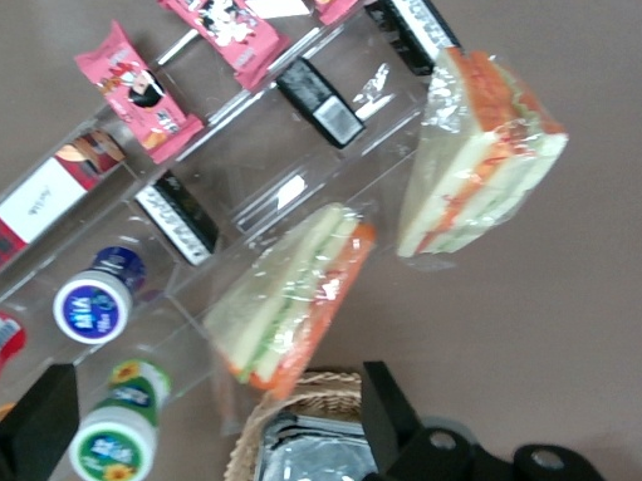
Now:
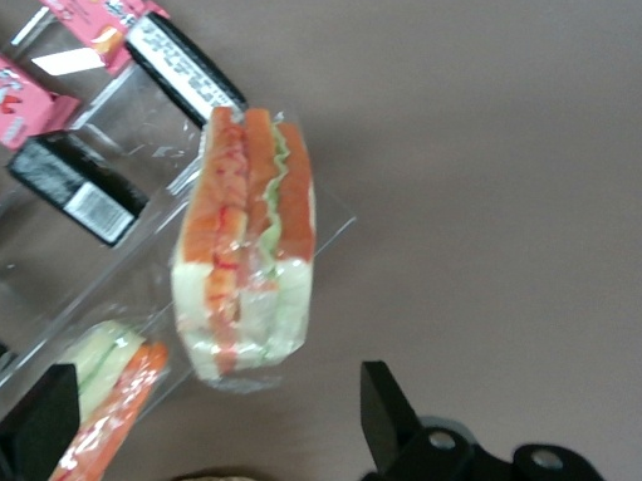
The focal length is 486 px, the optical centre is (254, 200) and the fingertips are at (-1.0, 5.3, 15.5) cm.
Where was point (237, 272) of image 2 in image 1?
[509, 143]
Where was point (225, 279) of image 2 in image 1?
[502, 146]
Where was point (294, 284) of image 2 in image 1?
[549, 154]
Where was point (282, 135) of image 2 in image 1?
[503, 69]
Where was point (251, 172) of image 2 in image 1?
[494, 90]
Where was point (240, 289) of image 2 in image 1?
[512, 154]
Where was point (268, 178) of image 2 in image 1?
[510, 94]
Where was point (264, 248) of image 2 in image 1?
[530, 129]
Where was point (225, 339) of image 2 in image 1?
[454, 210]
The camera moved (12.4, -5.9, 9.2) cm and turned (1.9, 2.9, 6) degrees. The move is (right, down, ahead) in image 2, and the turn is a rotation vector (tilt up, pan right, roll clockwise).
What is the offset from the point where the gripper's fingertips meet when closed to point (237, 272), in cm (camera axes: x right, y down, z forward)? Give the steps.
Same point in image 1: (509, 143)
Lens distortion: small
Without the rotation = (509, 143) rotated by (-1.9, -2.9, -6) degrees = (471, 136)
Parallax in x = 471 - 237 = 234 px
Pixels from centre = 471 - 254 = 217 px
Depth = (focal length * move right - pixels from centre * move ahead) / parallax = (486 * 12.4 - 217 * 9.2) / 234 = (6026.4 - 1996.4) / 234 = 4030 / 234 = 17.2 cm
Right of the camera = (x - centre x) * depth / focal length = (237 - 254) * 17.2 / 486 = -0.6 cm
Down from the camera = (y - centre y) * depth / focal length = (272 - 200) * 17.2 / 486 = 2.5 cm
Offset = (right, down, depth) - fingertips = (-0.6, 2.5, 17.2) - (-1.0, 5.3, 15.5) = (0.4, -2.8, 1.7) cm
Would closing now pinch that exact spot? no
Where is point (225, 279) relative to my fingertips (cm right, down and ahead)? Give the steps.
Same point in image 1: (502, 146)
Lens distortion: small
Without the rotation = (502, 146) rotated by (-1.9, -2.9, -6) degrees = (465, 140)
Parallax in x = 465 - 225 = 240 px
Pixels from centre = 465 - 254 = 211 px
Depth = (focal length * move right - pixels from centre * move ahead) / parallax = (486 * 12.4 - 211 * 9.2) / 240 = (6026.4 - 1941.2) / 240 = 4085.2 / 240 = 17.0 cm
Right of the camera = (x - centre x) * depth / focal length = (225 - 254) * 17.0 / 486 = -1.0 cm
Down from the camera = (y - centre y) * depth / focal length = (279 - 200) * 17.0 / 486 = 2.8 cm
Offset = (right, down, depth) - fingertips = (-1.0, 2.8, 17.0) - (-1.0, 5.3, 15.5) = (0.0, -2.5, 1.5) cm
Would closing now pinch that exact spot? no
